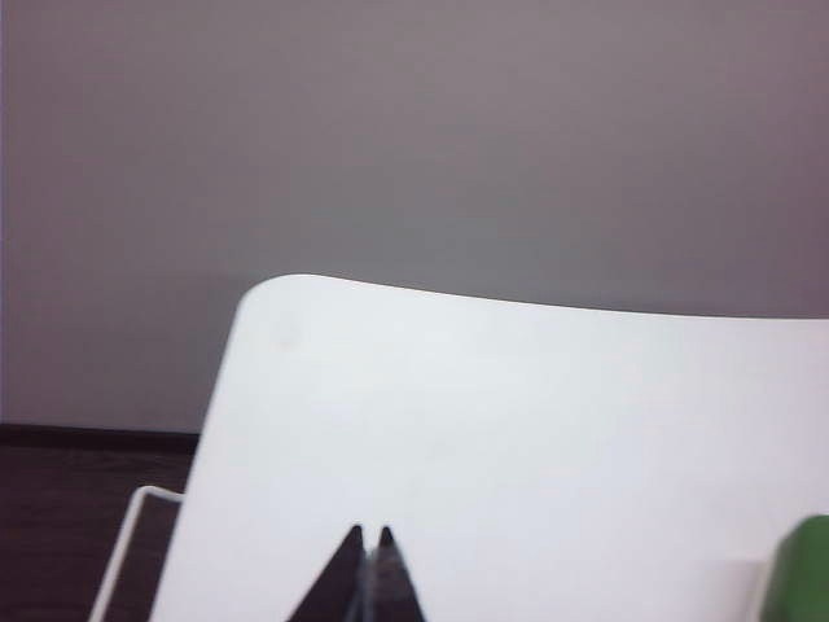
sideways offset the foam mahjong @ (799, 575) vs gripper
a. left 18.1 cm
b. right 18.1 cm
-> b.
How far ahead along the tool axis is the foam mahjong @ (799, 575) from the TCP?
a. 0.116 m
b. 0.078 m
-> a.
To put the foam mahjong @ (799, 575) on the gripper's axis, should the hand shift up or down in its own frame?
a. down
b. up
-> a.
